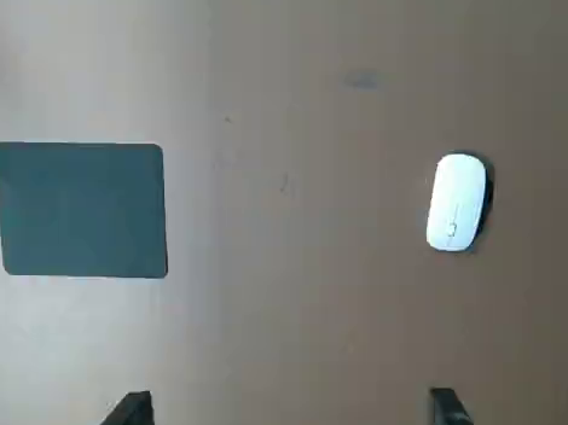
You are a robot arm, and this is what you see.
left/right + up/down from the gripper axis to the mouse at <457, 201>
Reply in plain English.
In the end effector's frame, pointing the fingers straight at the mouse at <457, 201> calls for a shift of 6.3in to the right and 1.7in up.

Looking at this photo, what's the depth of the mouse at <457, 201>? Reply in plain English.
From the lens, the mouse at <457, 201> is about 20.8in away.

